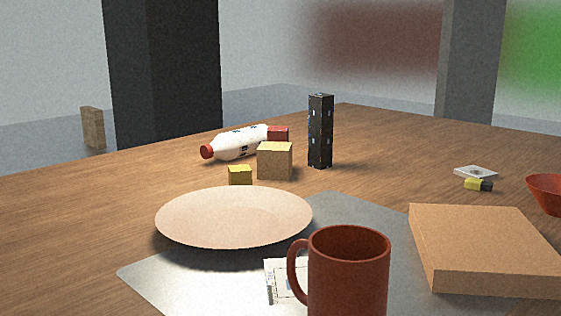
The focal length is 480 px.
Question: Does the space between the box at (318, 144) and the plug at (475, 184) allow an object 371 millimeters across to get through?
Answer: no

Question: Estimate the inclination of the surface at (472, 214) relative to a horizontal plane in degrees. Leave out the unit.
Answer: 0

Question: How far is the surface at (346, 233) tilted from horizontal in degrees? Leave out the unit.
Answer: 90

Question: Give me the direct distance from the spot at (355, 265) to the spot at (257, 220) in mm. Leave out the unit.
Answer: 344

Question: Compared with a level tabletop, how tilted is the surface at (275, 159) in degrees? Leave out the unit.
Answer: 90

